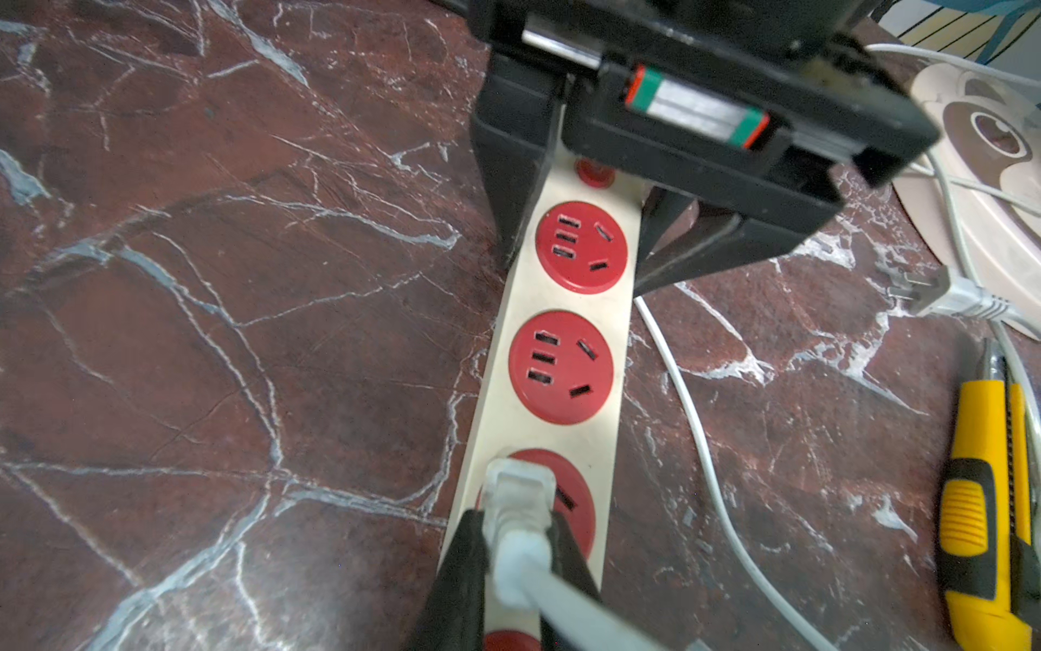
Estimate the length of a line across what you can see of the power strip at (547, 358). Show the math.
Physical size ≈ 4.6 cm
Opposite edges: (490, 348), (623, 373)
Apparent size = √((623 - 490)² + (373 - 348)²) = 135 px
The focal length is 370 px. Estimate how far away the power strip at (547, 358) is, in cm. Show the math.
Depth = focal length · physical size / apparent size = 370 · 4.6 / 135 = 12.6 cm
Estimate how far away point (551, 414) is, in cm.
11.3
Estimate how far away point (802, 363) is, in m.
0.192
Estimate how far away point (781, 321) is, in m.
0.197
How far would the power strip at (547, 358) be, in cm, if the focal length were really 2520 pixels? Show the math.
Depth = focal length · physical size / apparent size = 2520 · 4.6 / 135 = 85.9 cm
